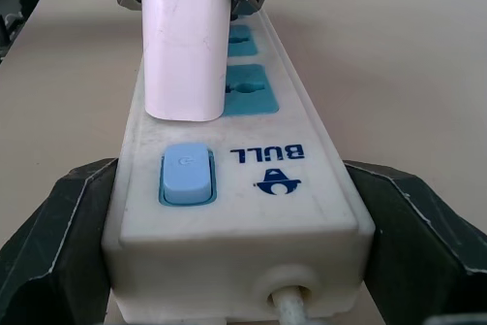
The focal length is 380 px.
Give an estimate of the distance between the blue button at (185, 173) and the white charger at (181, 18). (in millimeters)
about 38 mm
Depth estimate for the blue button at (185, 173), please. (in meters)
about 0.084 m
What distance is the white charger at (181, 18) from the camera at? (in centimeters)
about 9.4 cm
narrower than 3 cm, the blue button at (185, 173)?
yes
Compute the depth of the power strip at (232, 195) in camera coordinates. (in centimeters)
about 8.2 cm
